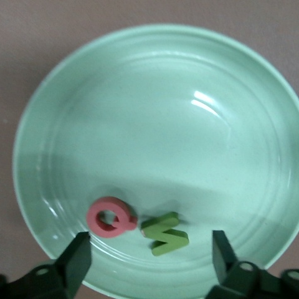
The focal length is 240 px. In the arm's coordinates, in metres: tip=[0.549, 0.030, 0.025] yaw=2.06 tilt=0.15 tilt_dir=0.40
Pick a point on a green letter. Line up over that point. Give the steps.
Green letter: at (166, 233)
Where the gripper would land: (153, 220)
Gap right in the picture: about 0.010 m
Gap up in the picture: about -0.011 m
Picture right, in the arm's axes = (cos(yaw), sin(yaw)) = (cos(2.06), sin(2.06)) = (-0.470, 0.883)
Picture up, in the arm's axes = (-sin(yaw), cos(yaw)) = (-0.883, -0.470)
Move = gap right * picture right + gap up * picture up = 0.010 * (-0.470, 0.883) + (-0.011) * (-0.883, -0.470) = (0.005, 0.014) m
Goal = tip + move = (0.549, 0.030) + (0.005, 0.014) = (0.554, 0.044) m
Distance to move = sqrt(0.005^2 + 0.014^2) = 0.015 m
Lined up before moving (within 0.02 m)? 0.015 < 0.02, so yes
